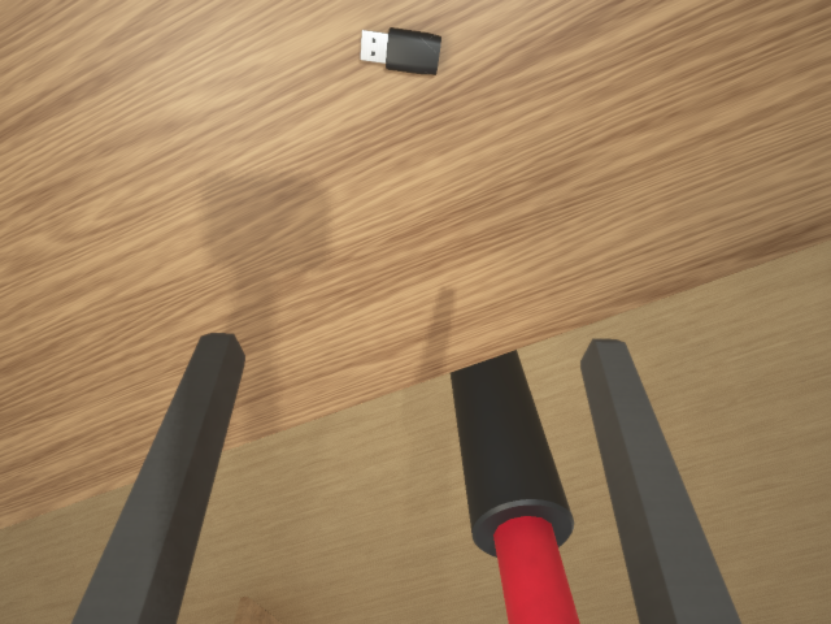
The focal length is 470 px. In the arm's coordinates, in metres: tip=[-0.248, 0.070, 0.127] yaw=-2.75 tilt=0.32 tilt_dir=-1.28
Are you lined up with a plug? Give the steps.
Plug: pixel (403, 50)
Spot straight below the gripper: (406, 161)
Offset right in the picture: about -0.001 m
Offset up in the picture: about 0.052 m
Picture right, in the arm's axes = (cos(yaw), sin(yaw)) = (cos(-2.75), sin(-2.75)) = (-0.924, -0.382)
Picture up, in the arm's axes = (-sin(yaw), cos(yaw)) = (0.382, -0.924)
Move = offset right * picture right + offset up * picture up = -0.001 * (-0.924, -0.382) + 0.052 * (0.382, -0.924) = (0.021, -0.048) m
Target = tip + move = (-0.248, 0.070) + (0.021, -0.048) = (-0.227, 0.022) m
Distance to move = sqrt(0.021^2 + (-0.048)^2) = 0.052 m
Lined up (within 0.02 m)? 0.052 >= 0.02, so no
